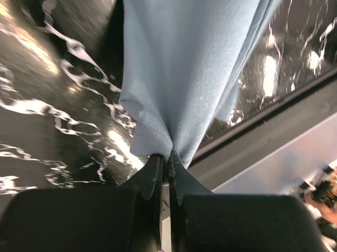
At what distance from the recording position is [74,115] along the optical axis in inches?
7.50

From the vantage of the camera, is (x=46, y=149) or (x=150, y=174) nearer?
(x=150, y=174)

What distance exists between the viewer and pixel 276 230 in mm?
30

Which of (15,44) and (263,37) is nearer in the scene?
(15,44)

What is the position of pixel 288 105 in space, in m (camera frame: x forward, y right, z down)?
(0.347, 0.203, -0.039)

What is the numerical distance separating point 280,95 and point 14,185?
368 mm

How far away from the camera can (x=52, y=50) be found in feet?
0.492

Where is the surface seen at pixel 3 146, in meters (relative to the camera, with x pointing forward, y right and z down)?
(0.180, -0.147, 0.016)

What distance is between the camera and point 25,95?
161 mm

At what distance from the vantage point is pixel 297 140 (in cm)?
45.5

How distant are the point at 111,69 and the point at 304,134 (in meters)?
0.444

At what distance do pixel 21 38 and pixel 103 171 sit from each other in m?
0.165

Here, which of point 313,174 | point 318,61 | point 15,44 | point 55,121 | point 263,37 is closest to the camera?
point 15,44

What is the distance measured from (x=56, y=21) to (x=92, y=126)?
9.8 cm

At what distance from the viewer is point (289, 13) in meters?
0.222

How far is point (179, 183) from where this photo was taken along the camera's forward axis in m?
0.084

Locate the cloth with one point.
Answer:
[184, 73]

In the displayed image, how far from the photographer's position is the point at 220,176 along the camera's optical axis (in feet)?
1.309
